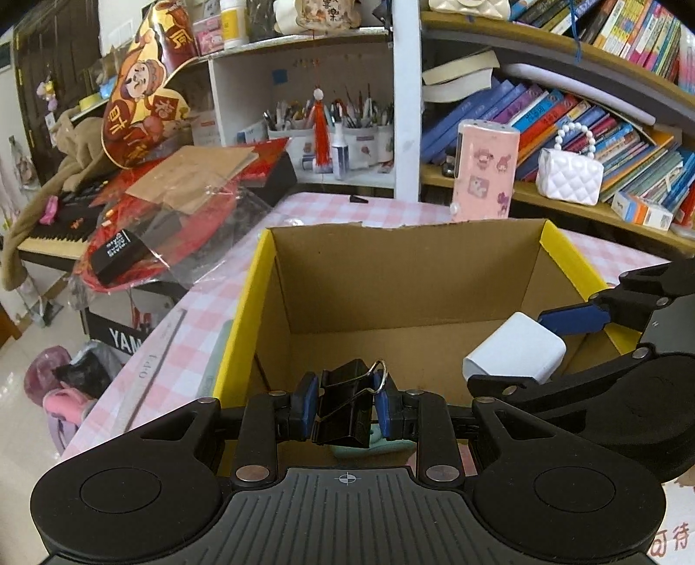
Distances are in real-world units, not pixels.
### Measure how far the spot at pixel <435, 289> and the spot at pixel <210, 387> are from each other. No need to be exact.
Around 22 cm, point to point.

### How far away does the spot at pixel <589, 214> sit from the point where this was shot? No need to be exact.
Maybe 45 cm.

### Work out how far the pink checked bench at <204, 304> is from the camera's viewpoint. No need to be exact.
Roughly 35 cm from the viewpoint.

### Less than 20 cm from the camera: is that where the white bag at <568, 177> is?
nope

